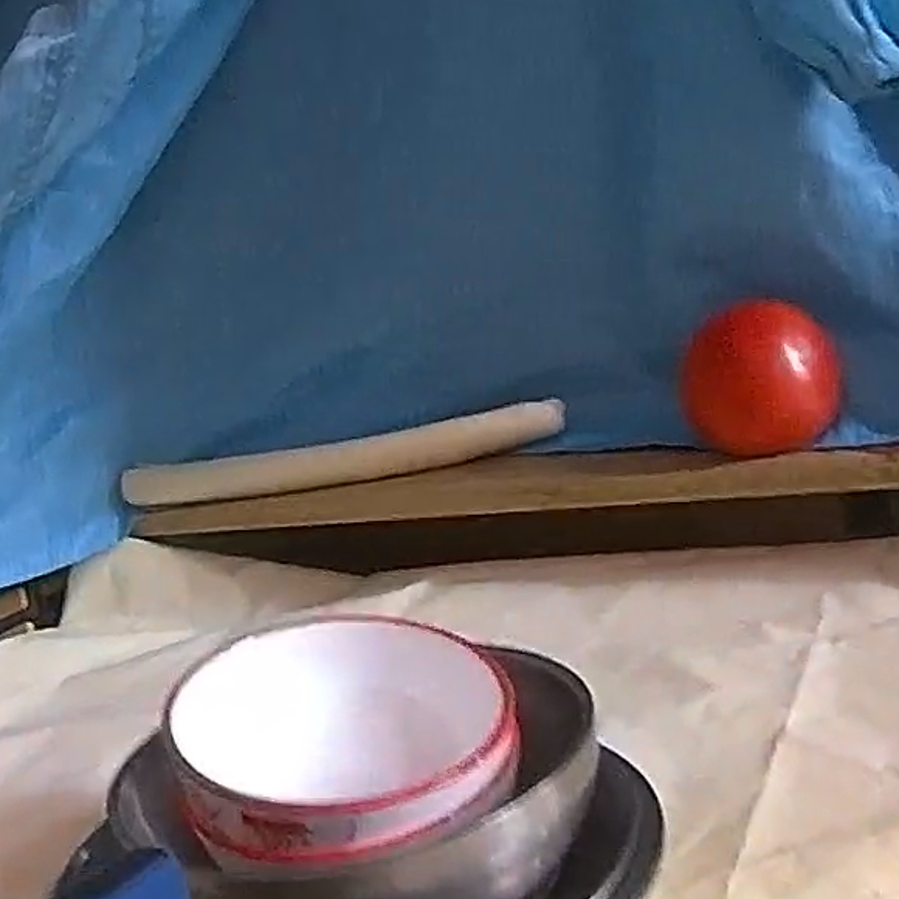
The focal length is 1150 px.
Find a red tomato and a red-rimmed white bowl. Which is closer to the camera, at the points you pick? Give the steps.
Red tomato: pixel (760, 377), depth ≈ 47.5 cm
Red-rimmed white bowl: pixel (338, 735), depth ≈ 27.6 cm
Depths: 27.6 < 47.5
Closer to the camera: red-rimmed white bowl
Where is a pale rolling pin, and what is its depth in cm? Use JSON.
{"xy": [450, 440], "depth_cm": 56.5}
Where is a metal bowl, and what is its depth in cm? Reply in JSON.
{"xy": [433, 896], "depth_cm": 23.9}
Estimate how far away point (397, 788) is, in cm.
25.8
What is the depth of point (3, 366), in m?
0.504
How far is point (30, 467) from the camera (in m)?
0.554
